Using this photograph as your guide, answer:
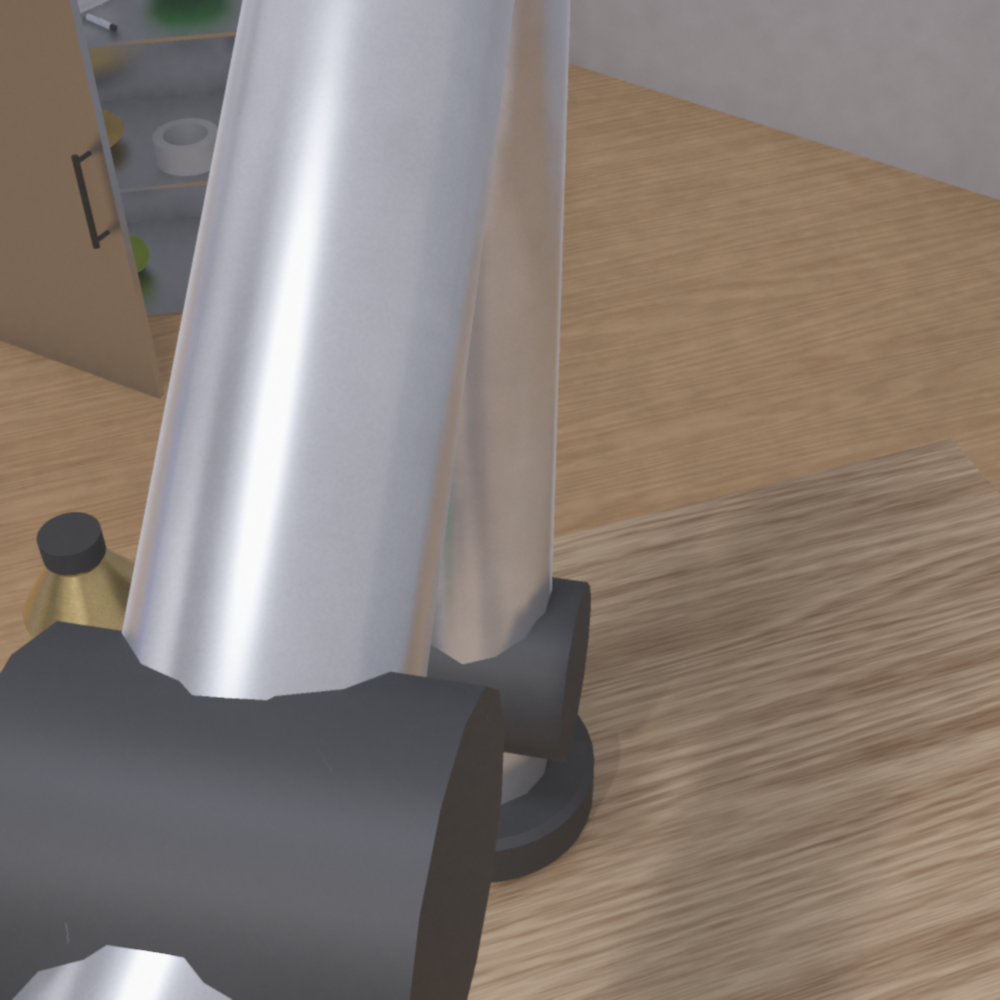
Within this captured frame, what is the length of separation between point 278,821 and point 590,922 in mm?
482

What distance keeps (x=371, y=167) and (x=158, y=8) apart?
2.26m

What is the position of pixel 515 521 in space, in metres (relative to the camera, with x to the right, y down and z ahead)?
(0.006, 0.009, 0.615)

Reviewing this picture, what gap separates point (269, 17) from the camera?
1.096 feet

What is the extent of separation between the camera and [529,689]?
654 mm

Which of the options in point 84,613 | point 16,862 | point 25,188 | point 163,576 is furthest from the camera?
point 25,188

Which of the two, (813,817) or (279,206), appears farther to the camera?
(813,817)

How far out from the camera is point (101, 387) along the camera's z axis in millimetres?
2518

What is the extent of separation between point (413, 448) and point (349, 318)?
0.03 meters

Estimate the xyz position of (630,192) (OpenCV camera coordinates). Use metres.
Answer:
(0.259, -0.611, 2.944)

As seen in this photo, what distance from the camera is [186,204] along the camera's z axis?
2877 mm

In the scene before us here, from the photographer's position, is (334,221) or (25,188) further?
(25,188)

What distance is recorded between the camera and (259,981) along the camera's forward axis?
10.35 inches

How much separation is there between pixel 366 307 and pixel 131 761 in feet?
0.34

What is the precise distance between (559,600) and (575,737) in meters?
0.12

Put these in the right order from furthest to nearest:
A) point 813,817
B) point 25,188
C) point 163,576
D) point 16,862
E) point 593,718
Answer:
point 25,188, point 593,718, point 813,817, point 163,576, point 16,862

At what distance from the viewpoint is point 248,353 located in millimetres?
305

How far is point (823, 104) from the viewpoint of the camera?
9.895ft

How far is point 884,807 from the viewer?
762 mm

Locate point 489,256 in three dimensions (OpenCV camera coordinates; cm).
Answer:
(-0.4, -8.8, 53.7)

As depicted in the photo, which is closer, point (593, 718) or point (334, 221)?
point (334, 221)

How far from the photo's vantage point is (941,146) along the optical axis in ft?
9.54

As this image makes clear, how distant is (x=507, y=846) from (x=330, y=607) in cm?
44.6
